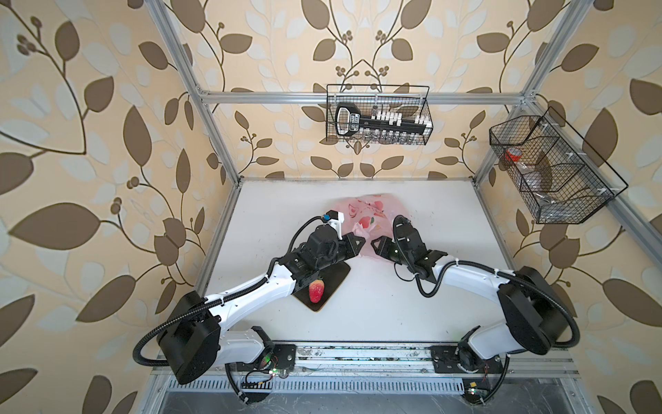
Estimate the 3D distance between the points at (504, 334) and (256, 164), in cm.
110.2
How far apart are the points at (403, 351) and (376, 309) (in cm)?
14.2
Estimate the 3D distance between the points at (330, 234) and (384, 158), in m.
0.67
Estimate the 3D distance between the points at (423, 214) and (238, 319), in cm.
85.2
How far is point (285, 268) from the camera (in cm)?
57.4
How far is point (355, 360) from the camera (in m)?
0.76
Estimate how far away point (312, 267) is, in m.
0.62
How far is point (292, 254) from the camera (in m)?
0.62
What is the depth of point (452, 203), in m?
1.14
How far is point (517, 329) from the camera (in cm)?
46.2
